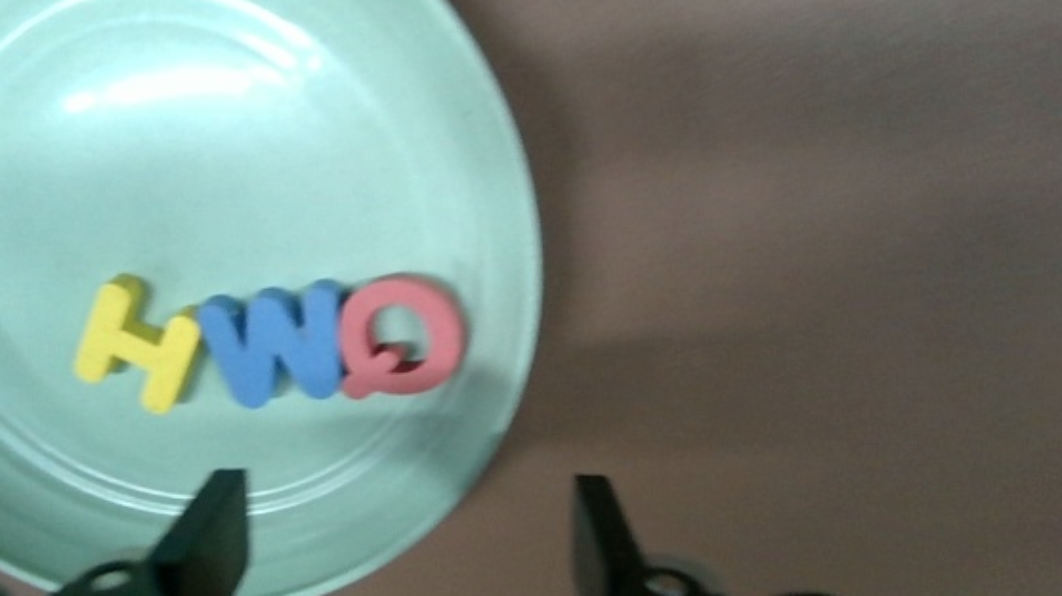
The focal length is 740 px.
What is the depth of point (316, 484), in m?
0.211
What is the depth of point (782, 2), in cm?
17.9
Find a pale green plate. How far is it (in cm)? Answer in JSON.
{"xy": [130, 52], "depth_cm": 18.9}
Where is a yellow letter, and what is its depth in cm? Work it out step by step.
Location: (117, 339)
Opposite edges: (90, 319), (190, 366)
Size in the image = sqrt((190 - 90)^2 + (366 - 319)^2) = 110 px
Physical size ≈ 3.0 cm
Depth = focal length * physical size / size in the image = 740 * 3.0 / 110 = 20.2 cm
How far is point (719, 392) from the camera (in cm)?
20.6
